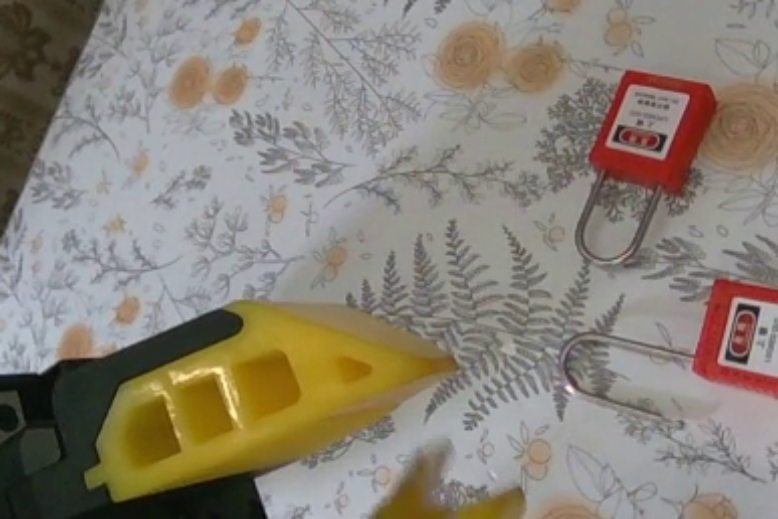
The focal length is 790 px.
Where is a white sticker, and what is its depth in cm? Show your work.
Pixel: (648, 119)
Edges: (635, 153), (660, 90)
Apparent span = sqrt((660 - 635)^2 + (153 - 90)^2) = 68 px
Actual span ≈ 3.0 cm
Depth = focal length * actual span / apparent span = 790 * 3.0 / 68 = 34.9 cm
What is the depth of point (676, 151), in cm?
32.8
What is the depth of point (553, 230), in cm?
37.0
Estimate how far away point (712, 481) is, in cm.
30.6
